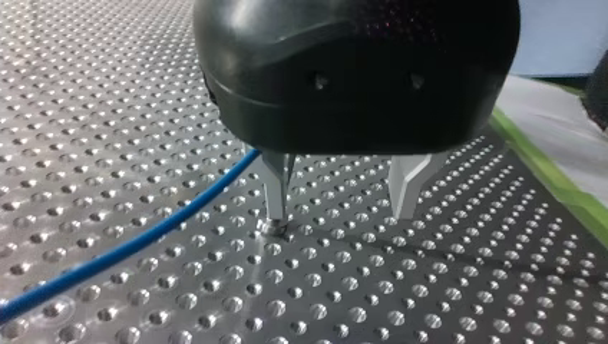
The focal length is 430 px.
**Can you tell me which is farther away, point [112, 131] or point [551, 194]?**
point [551, 194]

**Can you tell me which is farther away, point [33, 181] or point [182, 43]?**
point [182, 43]

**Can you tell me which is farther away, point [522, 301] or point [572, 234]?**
point [572, 234]

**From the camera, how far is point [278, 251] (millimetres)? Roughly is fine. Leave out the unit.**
235

